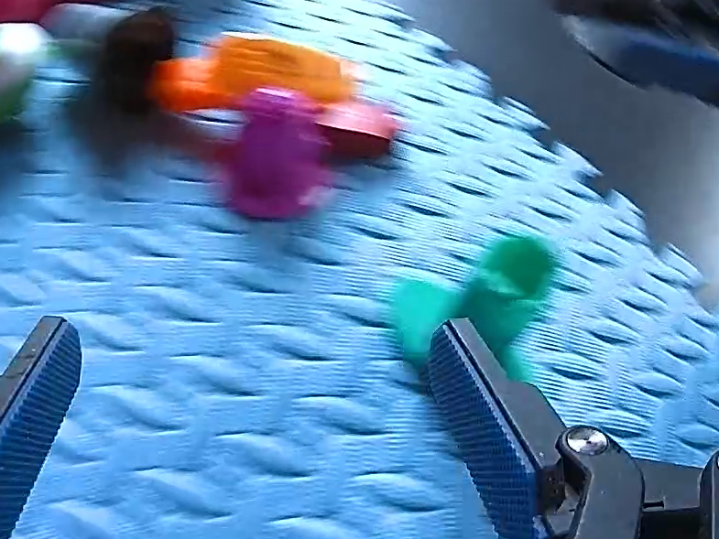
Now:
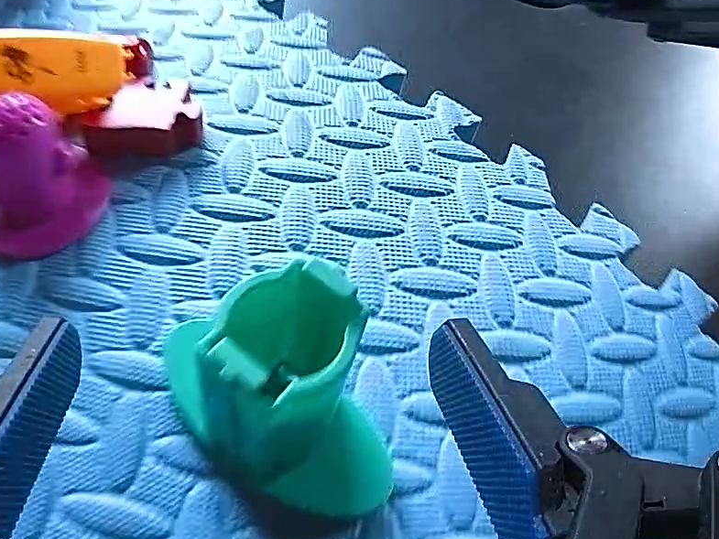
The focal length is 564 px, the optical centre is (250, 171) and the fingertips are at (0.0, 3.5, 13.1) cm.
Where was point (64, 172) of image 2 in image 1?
[306, 157]
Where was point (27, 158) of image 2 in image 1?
[282, 141]
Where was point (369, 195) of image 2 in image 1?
[520, 212]
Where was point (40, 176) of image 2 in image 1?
[289, 156]
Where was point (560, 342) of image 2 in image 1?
[643, 336]
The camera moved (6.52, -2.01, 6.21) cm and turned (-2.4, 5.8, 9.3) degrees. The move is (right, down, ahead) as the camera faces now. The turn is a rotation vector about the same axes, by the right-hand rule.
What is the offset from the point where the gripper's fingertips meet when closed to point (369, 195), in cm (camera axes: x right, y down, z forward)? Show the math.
Match in image 1: (520, 212)
Lens distortion: too large to triangulate
Depth: about 21.4 cm
Right of the camera = (x - centre x) * depth / focal length = (369 - 250) * 21.4 / 564 = 4.5 cm
Down from the camera = (y - centre y) * depth / focal length = (195 - 171) * 21.4 / 564 = 0.9 cm
From the fingertips = (right, down, depth) - fingertips = (4.5, 0.9, 21.4) - (0.0, 3.5, 13.1) = (4.5, -2.6, 8.3) cm
Between the fingers? no
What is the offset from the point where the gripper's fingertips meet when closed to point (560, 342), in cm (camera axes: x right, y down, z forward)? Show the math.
Match in image 1: (643, 336)
Lens distortion: large, but it mostly cancels out here
Without the rotation = (643, 336) rotated by (2.4, -5.8, -9.3) degrees = (578, 245)
Shift in y = 245 - 342 = -97 px
Pixels from centre = 245 - 171 = 74 px
Depth = (focal length * move down - pixels from centre * move ahead) / shift = (564 * (-2.01) - 74 * 6.21) / (-97) = (-1133.64 - 459.54) / (-97) = -1593.18 / (-97) = 16.4 cm
Right of the camera: about 10.5 cm
Down from the camera: about 5.8 cm
From the fingertips = (right, down, depth) - fingertips = (10.5, 5.8, 16.4) - (0.0, 3.5, 13.1) = (10.5, 2.3, 3.3) cm
Between the fingers? no
